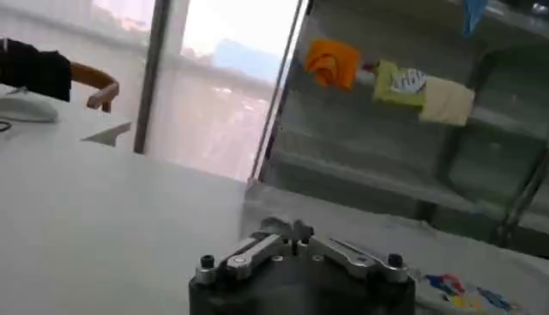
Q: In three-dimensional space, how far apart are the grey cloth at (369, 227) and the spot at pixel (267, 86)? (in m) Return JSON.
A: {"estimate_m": 1.21}
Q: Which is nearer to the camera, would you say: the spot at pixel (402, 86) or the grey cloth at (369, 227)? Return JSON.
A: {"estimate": "grey cloth at (369, 227)"}
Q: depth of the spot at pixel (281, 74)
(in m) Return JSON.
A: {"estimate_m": 1.49}
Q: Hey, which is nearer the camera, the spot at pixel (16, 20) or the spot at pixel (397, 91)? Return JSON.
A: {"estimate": "spot at pixel (397, 91)"}
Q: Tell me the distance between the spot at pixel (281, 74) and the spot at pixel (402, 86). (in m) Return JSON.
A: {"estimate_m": 0.66}
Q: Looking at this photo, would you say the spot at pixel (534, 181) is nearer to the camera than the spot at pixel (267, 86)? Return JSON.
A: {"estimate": true}
